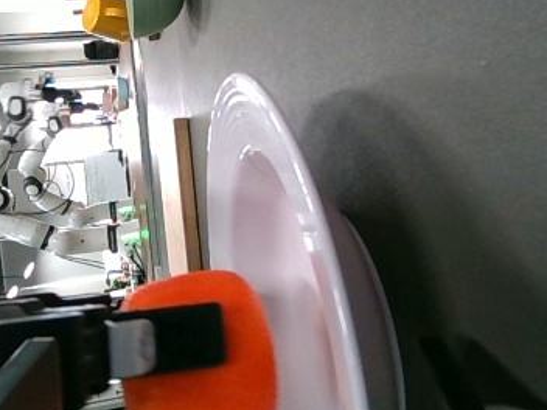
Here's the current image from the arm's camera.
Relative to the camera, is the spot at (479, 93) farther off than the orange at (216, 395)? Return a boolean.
false

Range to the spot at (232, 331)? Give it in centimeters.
22.1 cm

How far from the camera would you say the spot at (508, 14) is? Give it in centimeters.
12.4 cm

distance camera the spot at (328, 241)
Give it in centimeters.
14.3 cm

